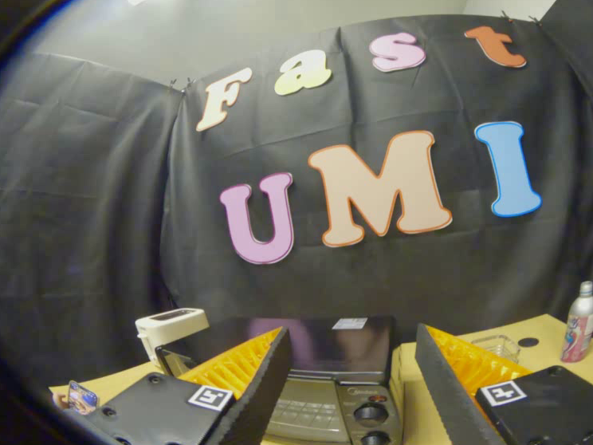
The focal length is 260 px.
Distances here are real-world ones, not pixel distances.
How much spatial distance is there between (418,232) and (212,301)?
0.776 m

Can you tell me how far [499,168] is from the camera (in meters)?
0.517

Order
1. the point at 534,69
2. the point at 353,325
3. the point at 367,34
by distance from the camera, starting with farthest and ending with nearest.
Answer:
the point at 367,34 → the point at 534,69 → the point at 353,325

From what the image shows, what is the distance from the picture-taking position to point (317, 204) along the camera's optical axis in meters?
0.742

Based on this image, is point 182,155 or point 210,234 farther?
point 182,155

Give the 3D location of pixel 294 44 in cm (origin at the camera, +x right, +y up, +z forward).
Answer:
(-7.2, 89.5, 89.8)

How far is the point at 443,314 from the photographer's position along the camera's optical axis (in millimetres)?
574

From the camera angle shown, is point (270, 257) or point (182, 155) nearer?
point (270, 257)

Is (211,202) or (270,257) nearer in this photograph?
(270,257)

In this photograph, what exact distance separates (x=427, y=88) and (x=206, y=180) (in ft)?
2.838

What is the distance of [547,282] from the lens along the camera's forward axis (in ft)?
1.448

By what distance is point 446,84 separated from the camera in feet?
1.955

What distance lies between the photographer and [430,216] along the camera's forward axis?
23.61 inches

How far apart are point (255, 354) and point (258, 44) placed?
1.425m

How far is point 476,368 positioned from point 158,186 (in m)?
1.218

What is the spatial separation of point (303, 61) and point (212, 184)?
2.150ft

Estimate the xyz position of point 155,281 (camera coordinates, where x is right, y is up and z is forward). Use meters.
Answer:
(-0.595, -0.259, 0.935)

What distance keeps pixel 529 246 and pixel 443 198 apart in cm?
28.9

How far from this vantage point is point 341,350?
282mm

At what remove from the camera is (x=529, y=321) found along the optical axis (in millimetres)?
437

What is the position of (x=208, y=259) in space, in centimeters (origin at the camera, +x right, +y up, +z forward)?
(-33.6, -15.3, 93.5)

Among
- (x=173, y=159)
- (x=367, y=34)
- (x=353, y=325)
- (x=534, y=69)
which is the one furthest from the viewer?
(x=173, y=159)

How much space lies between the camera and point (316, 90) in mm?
799
